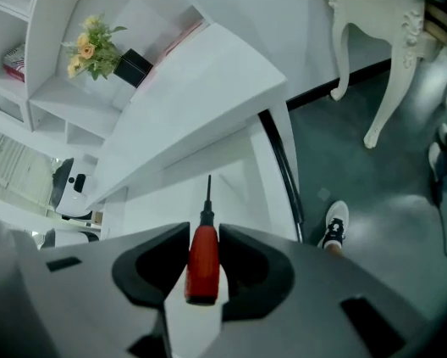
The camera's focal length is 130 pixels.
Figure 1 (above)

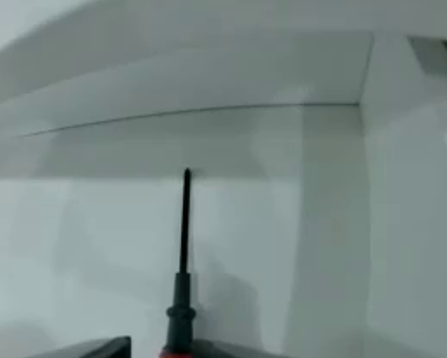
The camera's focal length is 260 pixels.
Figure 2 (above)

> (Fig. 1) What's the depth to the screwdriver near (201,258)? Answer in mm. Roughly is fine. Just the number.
98
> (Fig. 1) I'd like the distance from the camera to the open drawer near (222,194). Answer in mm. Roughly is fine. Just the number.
220
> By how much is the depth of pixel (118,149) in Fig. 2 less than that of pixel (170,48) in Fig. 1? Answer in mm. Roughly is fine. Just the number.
108
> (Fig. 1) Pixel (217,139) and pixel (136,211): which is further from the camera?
pixel (136,211)
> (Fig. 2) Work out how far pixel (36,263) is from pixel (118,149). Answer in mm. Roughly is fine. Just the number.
119
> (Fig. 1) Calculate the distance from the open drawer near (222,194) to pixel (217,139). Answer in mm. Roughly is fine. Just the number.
108
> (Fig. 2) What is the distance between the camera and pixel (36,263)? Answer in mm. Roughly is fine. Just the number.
173
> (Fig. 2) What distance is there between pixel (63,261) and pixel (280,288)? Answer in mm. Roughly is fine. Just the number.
158
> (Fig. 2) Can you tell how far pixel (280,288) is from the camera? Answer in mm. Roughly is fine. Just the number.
135
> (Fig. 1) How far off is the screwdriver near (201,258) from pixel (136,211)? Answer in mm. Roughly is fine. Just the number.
386
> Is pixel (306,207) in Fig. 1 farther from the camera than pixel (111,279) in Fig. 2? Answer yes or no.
yes
